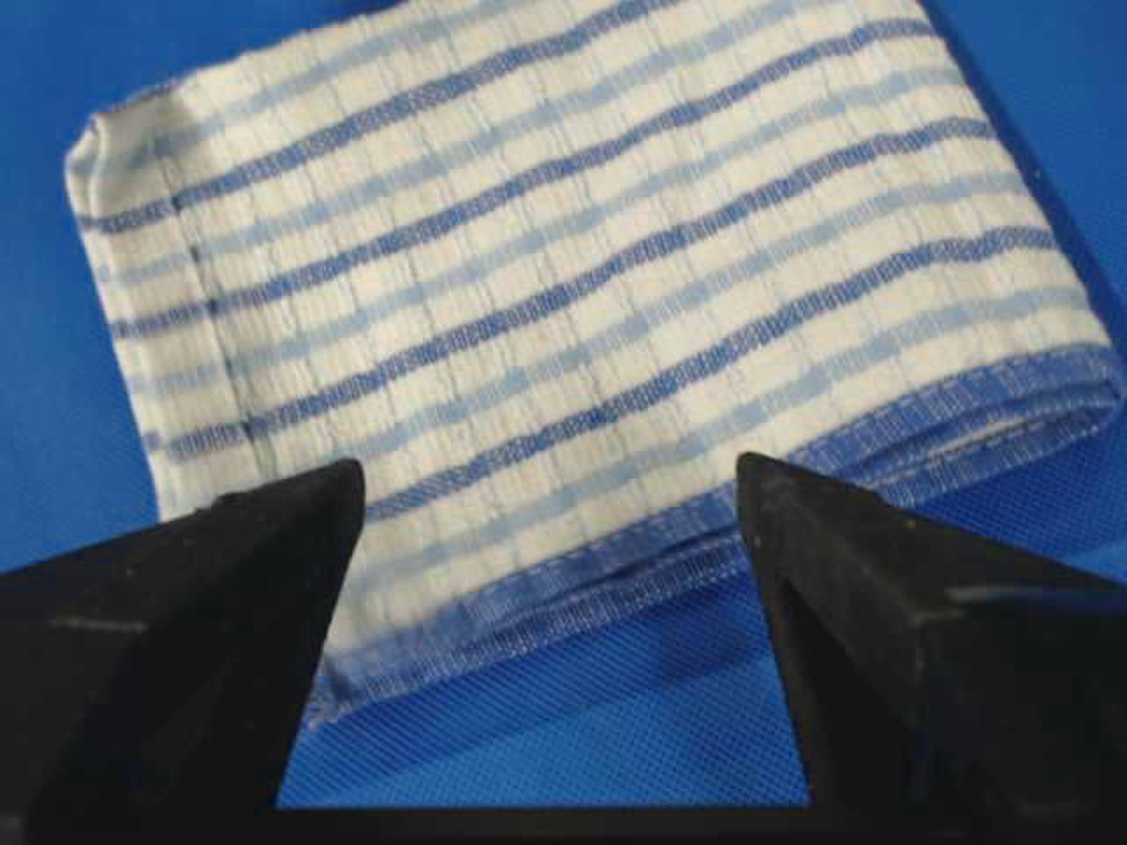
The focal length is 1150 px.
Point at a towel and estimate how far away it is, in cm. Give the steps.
Pixel: (530, 256)
Opposite edges: (142, 439), (993, 137)
Span in pixels = √((993 − 142)² + (439 − 137)²) = 903 px
Physical span ≈ 17.4 cm
Distance from the camera = focal length × physical span / span in pixels = 1150 × 17.4 / 903 = 22.2 cm
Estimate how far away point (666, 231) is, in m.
0.223
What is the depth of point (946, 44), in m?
0.245
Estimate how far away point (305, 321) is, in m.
0.232
